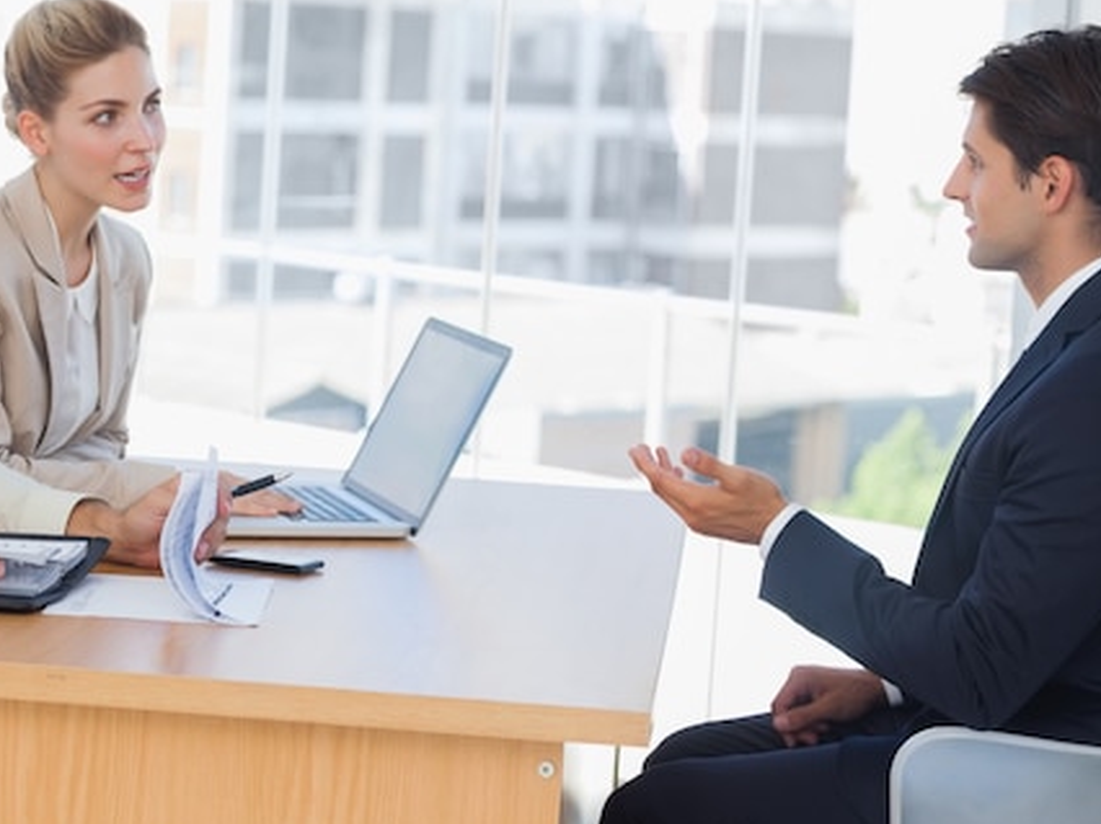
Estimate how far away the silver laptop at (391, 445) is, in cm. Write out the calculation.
Edge pixels: (288, 538), (491, 338)
Real span ≈ 36.4 cm
Span in pixels = √((491 − 288)² + (538 − 338)²) = 285 px
Focal length ≈ 2280 px
Depth = focal length × real span / span in pixels = 2280 × 36.4 / 285 = 291.2 cm
